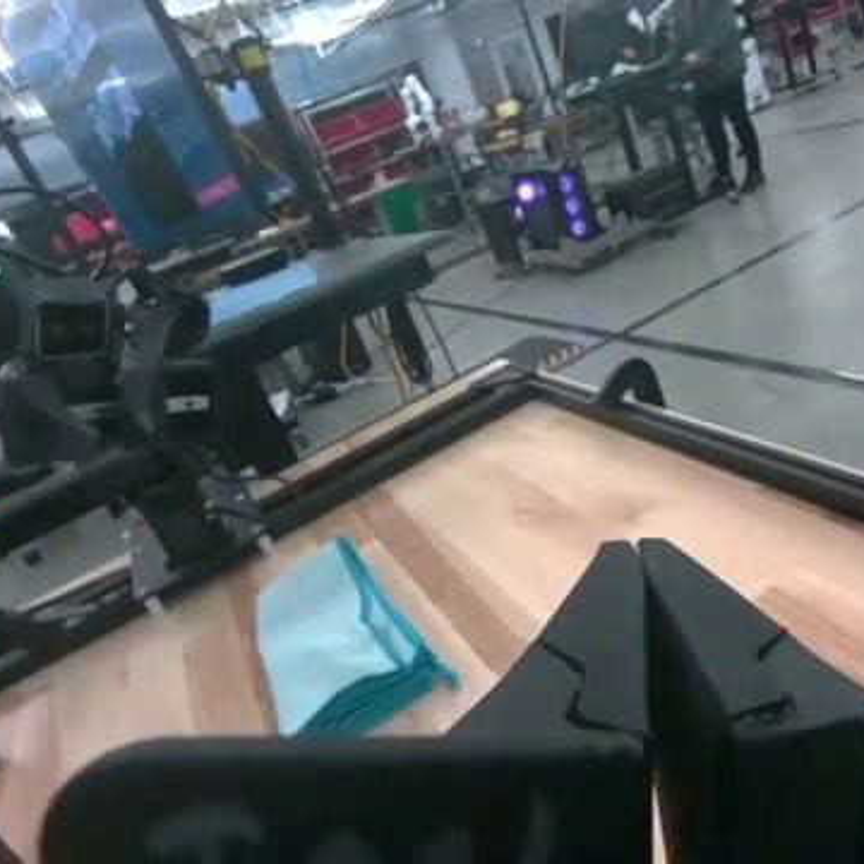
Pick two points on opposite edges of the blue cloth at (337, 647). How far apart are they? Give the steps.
True size ≈ 9.4 cm
Endpoints: (271, 689), (397, 610)
Size in the image = sqrt((397 - 271)^2 + (689 - 610)^2) = 149 px
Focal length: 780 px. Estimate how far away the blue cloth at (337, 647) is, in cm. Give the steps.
Distance = focal length * true size / size in the image = 780 * 9.4 / 149 = 49.2 cm
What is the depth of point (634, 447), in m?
0.66
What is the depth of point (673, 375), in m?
3.10
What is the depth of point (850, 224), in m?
3.93
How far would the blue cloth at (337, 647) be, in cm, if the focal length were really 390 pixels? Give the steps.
Distance = focal length * true size / size in the image = 390 * 9.4 / 149 = 24.6 cm
